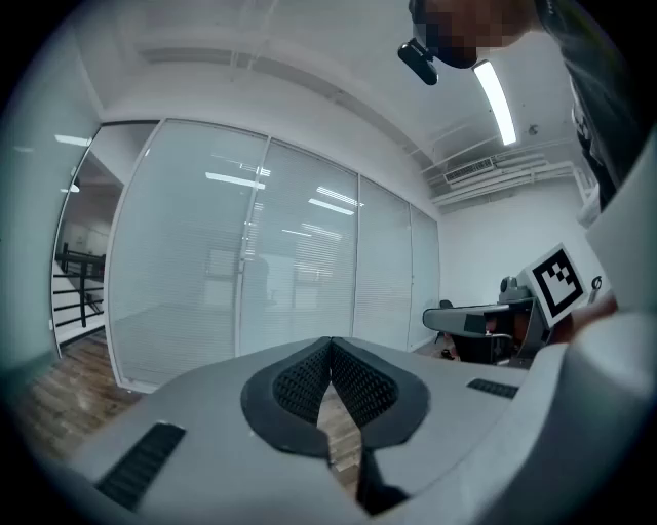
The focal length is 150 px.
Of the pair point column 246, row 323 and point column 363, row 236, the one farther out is point column 363, row 236.
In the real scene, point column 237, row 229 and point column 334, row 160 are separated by 1.31 m, point to point.
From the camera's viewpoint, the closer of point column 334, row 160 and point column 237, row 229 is point column 237, row 229.
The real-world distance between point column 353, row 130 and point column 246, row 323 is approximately 2.74 m.
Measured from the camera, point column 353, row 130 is 1.86 m away.
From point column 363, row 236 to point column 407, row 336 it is 1.67 m.
